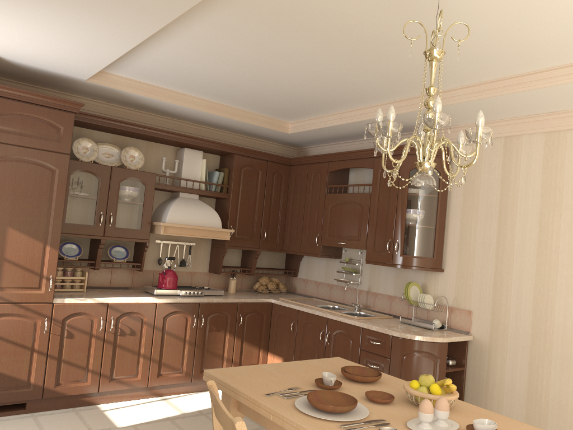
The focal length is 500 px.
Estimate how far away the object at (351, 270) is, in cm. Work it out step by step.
Edges: (341, 267), (359, 273)
True size ≈ 18.4 cm
Size in pixels = √((359 − 341)² + (273 − 267)²) = 19 px
Distance from the camera = focal length × true size / size in pixels = 500 × 18.4 / 19 = 484.2 cm
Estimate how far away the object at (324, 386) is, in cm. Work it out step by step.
Edges: (314, 382), (341, 385)
True size ≈ 12.4 cm
Size in pixels = √((341 − 314)² + (385 − 382)²) = 27 px
Distance from the camera = focal length × true size / size in pixels = 500 × 12.4 / 27 = 229.6 cm
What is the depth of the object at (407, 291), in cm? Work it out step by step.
Edges: (410, 281), (410, 304)
True size ≈ 19.4 cm
Size in pixels = 304 − 281 = 23 px
Distance from the camera = focal length × true size / size in pixels = 500 × 19.4 / 23 = 421.7 cm
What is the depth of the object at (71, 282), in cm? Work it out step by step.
Edges: (55, 280), (87, 281)
True size ≈ 26.4 cm
Size in pixels = √((87 − 55)² + (281 − 280)²) = 32 px
Distance from the camera = focal length × true size / size in pixels = 500 × 26.4 / 32 = 412.5 cm
